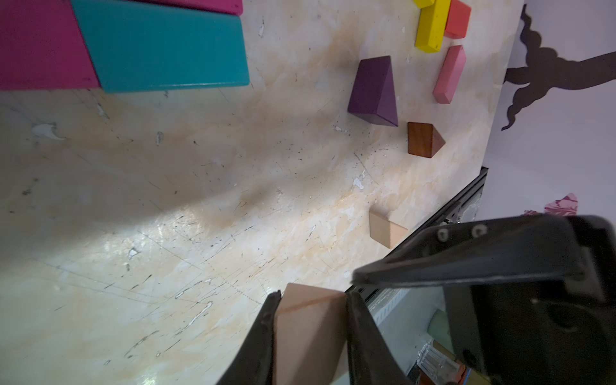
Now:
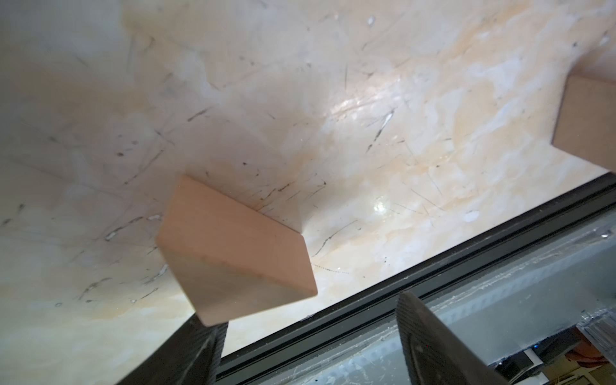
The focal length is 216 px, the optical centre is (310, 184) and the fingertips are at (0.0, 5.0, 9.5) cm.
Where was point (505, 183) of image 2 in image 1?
[357, 255]
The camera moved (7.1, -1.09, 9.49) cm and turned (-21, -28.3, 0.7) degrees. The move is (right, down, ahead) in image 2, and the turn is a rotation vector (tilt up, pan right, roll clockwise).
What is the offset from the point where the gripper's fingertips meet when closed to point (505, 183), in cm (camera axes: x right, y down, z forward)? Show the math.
In image 1: (357, 255)
Lens distortion: small, but non-square pixels can throw off triangulation
Depth ≈ 12.7 cm
Right of the camera = (x − centre x) × depth / focal length = (505 − 310) × 12.7 / 216 = 11.5 cm
Down from the camera = (y − centre y) × depth / focal length = (183 − 184) × 12.7 / 216 = -0.1 cm
From the fingertips = (right, down, depth) − fingertips = (11.5, -0.1, 12.7) − (0.0, 5.0, 9.5) = (11.5, -5.1, 3.2) cm
Between the fingers? no
